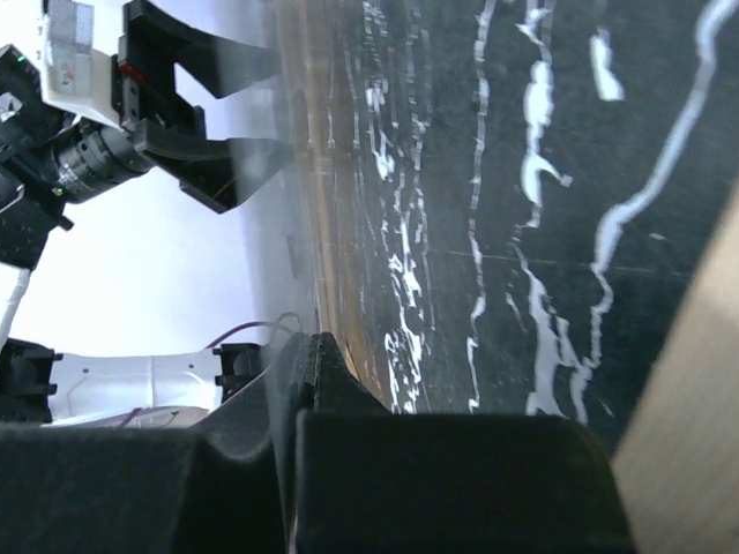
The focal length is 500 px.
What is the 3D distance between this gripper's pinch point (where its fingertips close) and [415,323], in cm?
8.5

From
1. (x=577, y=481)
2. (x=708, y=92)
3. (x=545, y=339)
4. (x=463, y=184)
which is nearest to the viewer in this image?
(x=577, y=481)

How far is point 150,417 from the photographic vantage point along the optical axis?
58.6 cm

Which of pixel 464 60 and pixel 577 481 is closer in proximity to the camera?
pixel 577 481

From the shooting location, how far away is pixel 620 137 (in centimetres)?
8.4

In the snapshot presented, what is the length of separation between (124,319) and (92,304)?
6.0 cm

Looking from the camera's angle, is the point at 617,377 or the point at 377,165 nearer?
the point at 617,377

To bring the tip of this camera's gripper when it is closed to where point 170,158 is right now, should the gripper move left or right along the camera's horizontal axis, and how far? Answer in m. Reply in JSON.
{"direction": "left", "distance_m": 0.114}

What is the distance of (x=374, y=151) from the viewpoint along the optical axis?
0.746 ft

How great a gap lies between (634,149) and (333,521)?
0.076 m

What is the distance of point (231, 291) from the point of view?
933 millimetres

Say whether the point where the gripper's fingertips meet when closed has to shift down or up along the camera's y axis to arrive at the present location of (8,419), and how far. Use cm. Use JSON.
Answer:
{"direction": "down", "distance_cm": 13.2}

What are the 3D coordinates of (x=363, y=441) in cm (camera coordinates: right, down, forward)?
(0.0, 1.1, 3.2)

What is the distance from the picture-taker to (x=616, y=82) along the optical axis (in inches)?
3.23

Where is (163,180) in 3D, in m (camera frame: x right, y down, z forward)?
(-0.335, -0.156, 0.790)

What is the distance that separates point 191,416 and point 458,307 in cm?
53.1

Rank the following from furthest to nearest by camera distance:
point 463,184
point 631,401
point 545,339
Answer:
1. point 463,184
2. point 545,339
3. point 631,401

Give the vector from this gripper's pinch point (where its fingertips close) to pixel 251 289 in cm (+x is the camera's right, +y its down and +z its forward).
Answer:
(-20.9, 0.4, 79.3)

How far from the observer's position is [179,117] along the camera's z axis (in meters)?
0.381

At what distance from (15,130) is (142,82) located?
10.2 centimetres

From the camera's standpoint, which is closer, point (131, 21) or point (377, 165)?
point (377, 165)

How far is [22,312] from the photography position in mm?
840

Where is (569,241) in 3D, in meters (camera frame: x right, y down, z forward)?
(0.040, -0.007, 0.102)

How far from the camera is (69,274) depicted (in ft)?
2.703

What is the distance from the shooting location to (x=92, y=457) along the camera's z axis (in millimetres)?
30

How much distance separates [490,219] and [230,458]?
10.6cm

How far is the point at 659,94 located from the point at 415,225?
0.123 m
